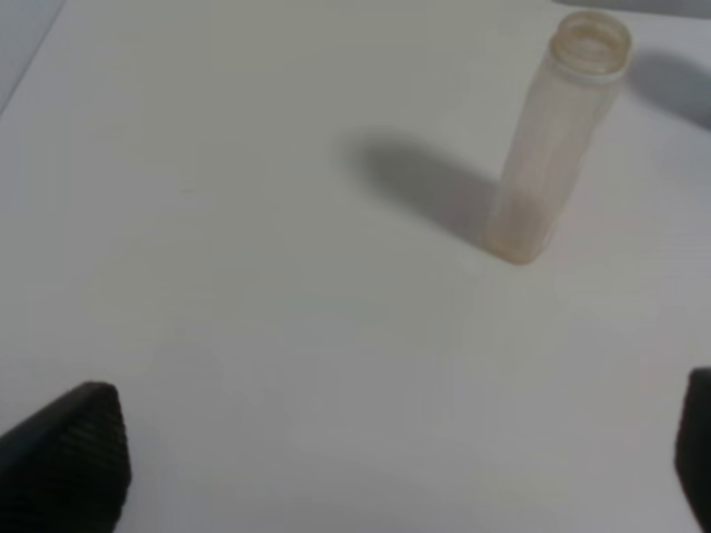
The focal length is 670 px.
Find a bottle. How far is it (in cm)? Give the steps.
Pixel: (576, 83)
Endpoints: (519, 121), (587, 150)
Span in the image = sqrt((587 - 519)^2 + (150 - 121)^2) = 74 px
Physical span ≈ 3.8 cm
Distance = focal length * physical span / span in the image = 670 * 3.8 / 74 = 34.4 cm
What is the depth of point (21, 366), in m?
0.363
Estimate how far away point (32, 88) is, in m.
0.502
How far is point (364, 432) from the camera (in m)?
0.350
